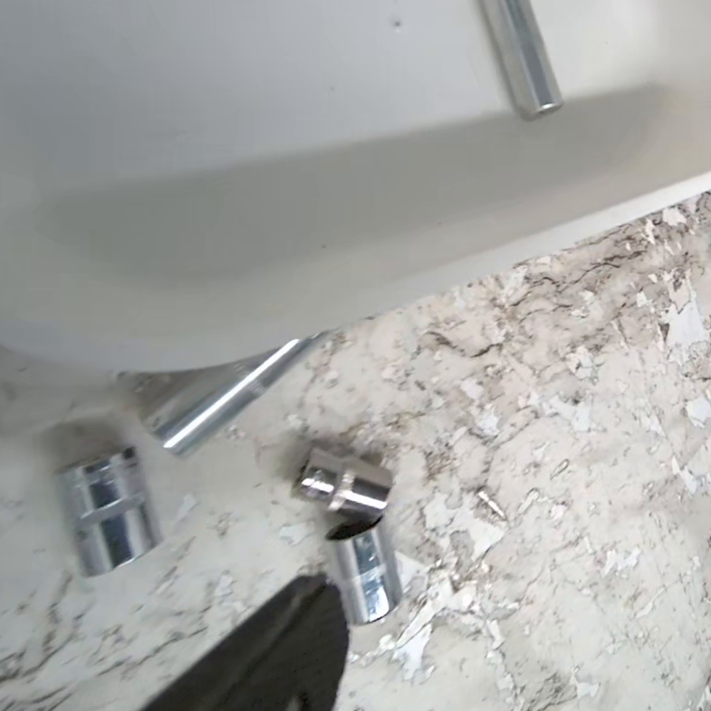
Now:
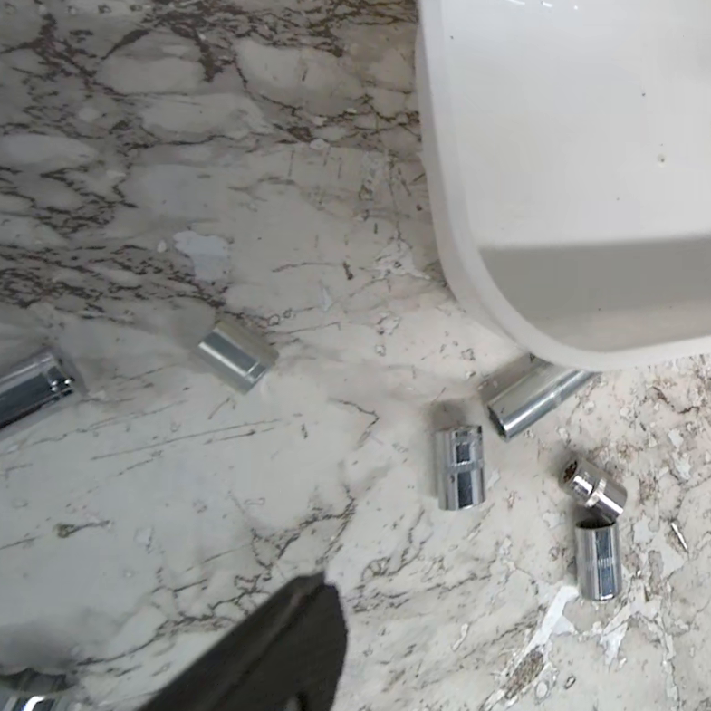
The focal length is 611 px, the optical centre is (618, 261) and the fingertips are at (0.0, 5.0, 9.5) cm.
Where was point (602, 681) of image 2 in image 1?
[404, 700]
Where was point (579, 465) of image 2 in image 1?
[312, 461]
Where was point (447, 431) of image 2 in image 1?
[73, 469]
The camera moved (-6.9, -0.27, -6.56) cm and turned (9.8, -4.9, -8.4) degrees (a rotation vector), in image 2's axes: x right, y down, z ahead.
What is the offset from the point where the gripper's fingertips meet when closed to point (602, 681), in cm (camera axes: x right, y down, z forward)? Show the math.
Same point in image 1: (404, 700)
Lens distortion: small
With the camera's turn undone = (404, 700) rotated by (-9.8, 4.9, 8.4) degrees = (358, 824)
Shift in x = 358 − 602 = -244 px
Pixels from centre = 358 − 618 = -260 px
Depth = (focal length × move right − pixels from centre × move ahead) ÷ shift = (611 × (-6.9) − (-260) × (-6.56)) ÷ (-244) = (-4215.9 − 1705.6) ÷ (-244) = -5921.5 ÷ (-244) = 24.3 cm
Right of the camera ≈ -0.7 cm
Down from the camera ≈ 15.7 cm
From the fingertips = (right, down, depth) − fingertips = (-0.7, 15.7, 24.3) − (0.0, 5.0, 9.5) = (-0.7, 10.7, 14.8) cm
Between the fingers? no
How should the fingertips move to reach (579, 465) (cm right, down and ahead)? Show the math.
Same point in image 1: (312, 461)
Lens distortion: small
With the camera's turn undone = (312, 461) rotated by (-9.8, 4.9, 8.4) degrees = (323, 527)
Shift in x = 323 − 579 = -256 px
Pixels from centre = 323 − 618 = -295 px
Depth = (focal length × move right − pixels from centre × move ahead) ÷ shift = (611 × (-6.9) − (-295) × (-6.56)) ÷ (-256) = (-4215.9 − 1935.2) ÷ (-256) = -6151.1 ÷ (-256) = 24.0 cm
Right of the camera ≈ -1.6 cm
Down from the camera ≈ 7.5 cm
From the fingertips = (right, down, depth) − fingertips = (-1.6, 7.5, 24.0) − (0.0, 5.0, 9.5) = (-1.6, 2.5, 14.5) cm
Between the fingers? no
